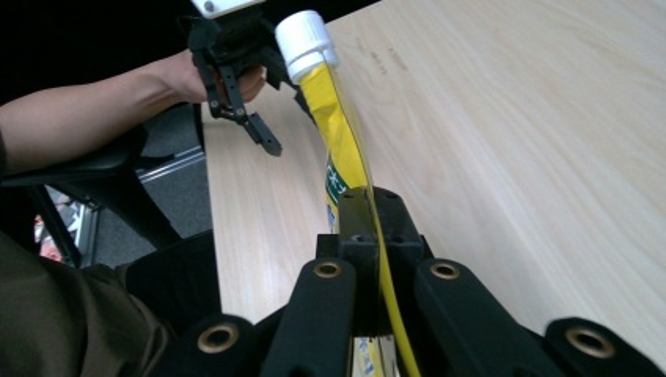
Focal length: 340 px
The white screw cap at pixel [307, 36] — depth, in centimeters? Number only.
13.4

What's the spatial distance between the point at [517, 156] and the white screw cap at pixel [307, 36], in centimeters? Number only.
29.0

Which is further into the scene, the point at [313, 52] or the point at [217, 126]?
point at [217, 126]

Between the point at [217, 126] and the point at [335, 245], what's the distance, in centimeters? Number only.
43.6

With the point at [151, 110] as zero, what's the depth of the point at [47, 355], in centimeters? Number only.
-8.1

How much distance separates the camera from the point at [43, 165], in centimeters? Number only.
43.4

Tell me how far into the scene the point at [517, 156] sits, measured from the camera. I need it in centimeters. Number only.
34.4

